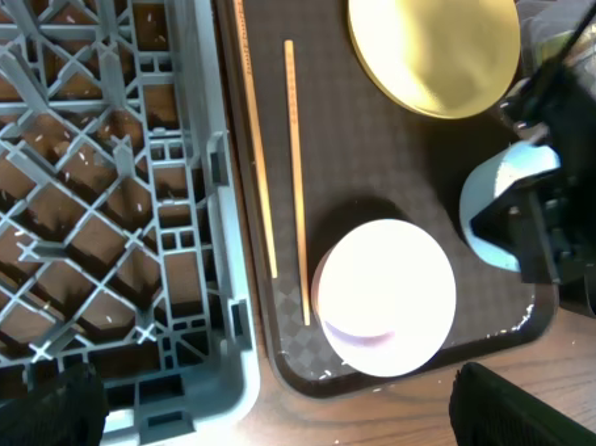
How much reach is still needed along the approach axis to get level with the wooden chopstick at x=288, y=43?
Roughly 12.8 in ahead of the tips.
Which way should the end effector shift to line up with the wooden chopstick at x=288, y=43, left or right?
Right, no doubt.
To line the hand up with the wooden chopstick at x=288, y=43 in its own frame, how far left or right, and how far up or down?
Move 0.5 in right and 2.4 in up.
